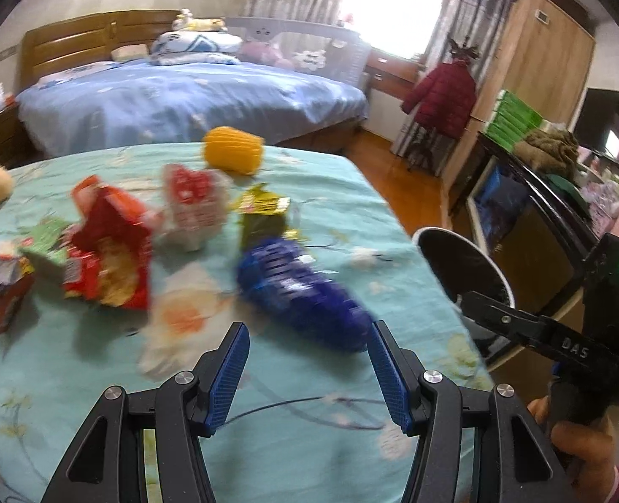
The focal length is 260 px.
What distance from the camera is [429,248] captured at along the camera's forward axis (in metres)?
0.443

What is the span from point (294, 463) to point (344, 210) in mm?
293

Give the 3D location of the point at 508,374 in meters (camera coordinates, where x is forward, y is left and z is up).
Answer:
(0.429, -0.447, -0.269)

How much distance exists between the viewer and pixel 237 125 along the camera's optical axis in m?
0.659

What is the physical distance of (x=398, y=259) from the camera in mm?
298

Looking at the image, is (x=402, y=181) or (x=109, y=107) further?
(x=402, y=181)

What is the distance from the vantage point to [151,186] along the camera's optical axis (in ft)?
0.966

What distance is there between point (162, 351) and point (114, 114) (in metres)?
0.496

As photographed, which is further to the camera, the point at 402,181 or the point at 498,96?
the point at 402,181

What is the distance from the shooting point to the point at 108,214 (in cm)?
14.4

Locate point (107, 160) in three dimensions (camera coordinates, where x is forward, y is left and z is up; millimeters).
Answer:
(318, 321, 150)

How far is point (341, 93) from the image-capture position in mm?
1268

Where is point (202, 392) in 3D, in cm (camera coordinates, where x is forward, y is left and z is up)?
(6.9, 3.3, -4.3)

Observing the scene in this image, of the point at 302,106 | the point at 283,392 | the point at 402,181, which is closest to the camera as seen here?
the point at 283,392

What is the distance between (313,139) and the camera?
47.00 inches

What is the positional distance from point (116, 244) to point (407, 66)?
8.506ft

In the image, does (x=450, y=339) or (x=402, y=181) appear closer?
(x=450, y=339)

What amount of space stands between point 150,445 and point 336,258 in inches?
9.07

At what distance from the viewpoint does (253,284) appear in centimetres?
19.3

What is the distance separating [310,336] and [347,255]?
11.2 cm

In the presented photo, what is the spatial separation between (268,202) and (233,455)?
0.198 metres

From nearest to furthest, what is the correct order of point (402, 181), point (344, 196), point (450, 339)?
point (450, 339) → point (344, 196) → point (402, 181)

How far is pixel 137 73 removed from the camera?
0.900 metres
